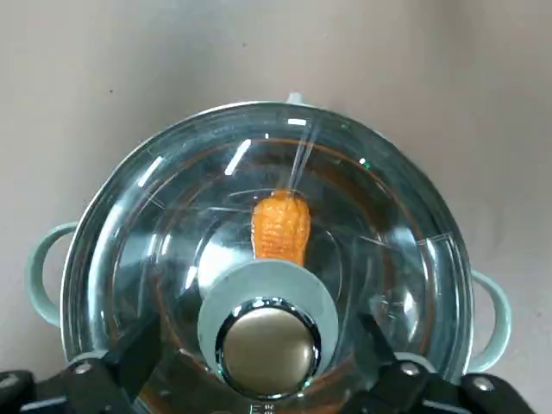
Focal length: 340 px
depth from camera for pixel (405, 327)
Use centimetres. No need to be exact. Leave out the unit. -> 19
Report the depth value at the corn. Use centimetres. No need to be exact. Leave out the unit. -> 22
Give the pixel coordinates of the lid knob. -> (268, 338)
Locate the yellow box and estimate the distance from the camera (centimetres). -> Not in view.
